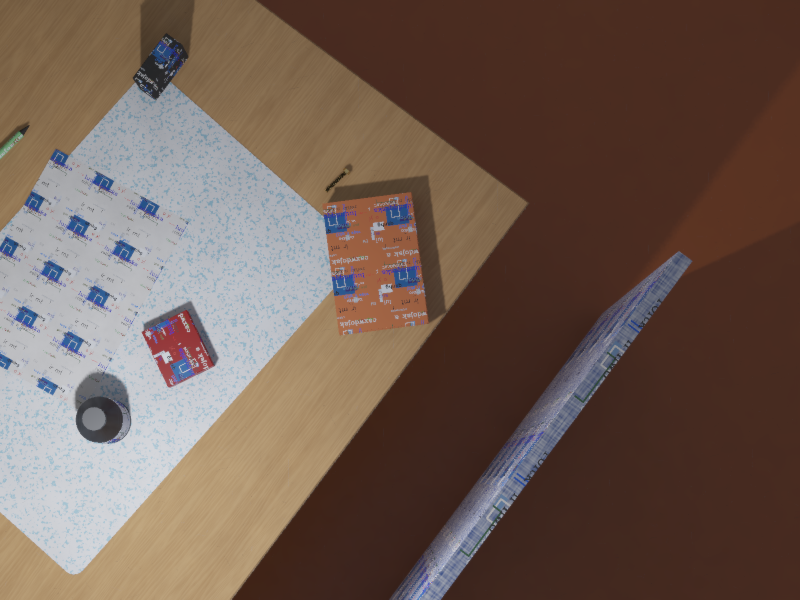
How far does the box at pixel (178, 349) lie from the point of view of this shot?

2.97 meters

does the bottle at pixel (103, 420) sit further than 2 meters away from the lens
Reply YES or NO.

YES

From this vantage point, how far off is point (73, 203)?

3.02 meters

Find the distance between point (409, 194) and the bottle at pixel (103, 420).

0.52 meters

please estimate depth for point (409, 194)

2.99 meters

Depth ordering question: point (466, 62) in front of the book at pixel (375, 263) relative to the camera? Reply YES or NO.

NO

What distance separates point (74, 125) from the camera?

3.03 meters

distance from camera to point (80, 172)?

3.02 meters

